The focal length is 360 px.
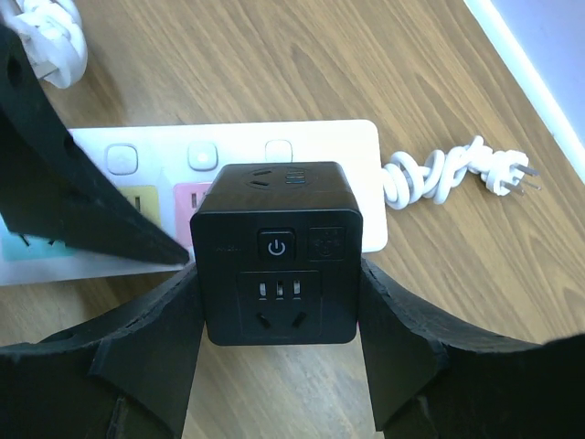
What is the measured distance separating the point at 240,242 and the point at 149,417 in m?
0.06

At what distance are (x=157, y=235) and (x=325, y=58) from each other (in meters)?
0.17

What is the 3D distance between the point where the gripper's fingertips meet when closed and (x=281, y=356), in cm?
9.8

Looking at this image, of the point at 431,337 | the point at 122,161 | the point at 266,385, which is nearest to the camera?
the point at 431,337

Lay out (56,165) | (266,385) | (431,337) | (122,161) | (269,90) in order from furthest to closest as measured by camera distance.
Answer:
(269,90) → (266,385) → (122,161) → (56,165) → (431,337)

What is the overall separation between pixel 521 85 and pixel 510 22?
0.165ft

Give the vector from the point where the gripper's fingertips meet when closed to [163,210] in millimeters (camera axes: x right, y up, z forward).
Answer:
(-64, 25, 41)

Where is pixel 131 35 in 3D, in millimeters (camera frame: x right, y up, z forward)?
(-105, 120, 230)

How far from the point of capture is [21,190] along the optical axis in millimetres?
126

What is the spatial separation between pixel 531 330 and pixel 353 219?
0.689ft

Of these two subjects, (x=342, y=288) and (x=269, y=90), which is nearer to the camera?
(x=342, y=288)

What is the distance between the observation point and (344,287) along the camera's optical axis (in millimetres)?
131

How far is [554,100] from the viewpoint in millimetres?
276

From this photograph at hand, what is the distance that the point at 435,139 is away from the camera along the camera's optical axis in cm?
25.6

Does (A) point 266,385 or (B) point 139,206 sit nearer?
(B) point 139,206

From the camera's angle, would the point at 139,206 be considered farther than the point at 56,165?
Yes

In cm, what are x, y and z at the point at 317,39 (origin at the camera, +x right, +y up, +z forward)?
(1.6, 12.7, 25.0)

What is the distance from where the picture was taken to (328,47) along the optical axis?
0.824 feet

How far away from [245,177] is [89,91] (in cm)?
14.3

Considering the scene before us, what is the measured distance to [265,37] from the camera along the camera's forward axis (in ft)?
0.80

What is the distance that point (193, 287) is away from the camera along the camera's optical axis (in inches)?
4.97

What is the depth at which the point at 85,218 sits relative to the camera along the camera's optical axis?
0.470 feet

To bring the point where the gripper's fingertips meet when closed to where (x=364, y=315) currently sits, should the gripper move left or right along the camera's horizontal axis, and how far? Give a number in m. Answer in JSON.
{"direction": "right", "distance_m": 0.030}

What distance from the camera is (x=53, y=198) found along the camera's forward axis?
131 mm

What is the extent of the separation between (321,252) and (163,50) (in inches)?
7.37

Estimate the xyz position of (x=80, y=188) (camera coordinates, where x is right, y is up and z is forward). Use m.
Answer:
(-0.076, 0.012, 0.128)

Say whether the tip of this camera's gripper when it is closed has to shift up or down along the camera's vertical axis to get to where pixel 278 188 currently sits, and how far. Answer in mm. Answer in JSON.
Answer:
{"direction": "up", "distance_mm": 32}
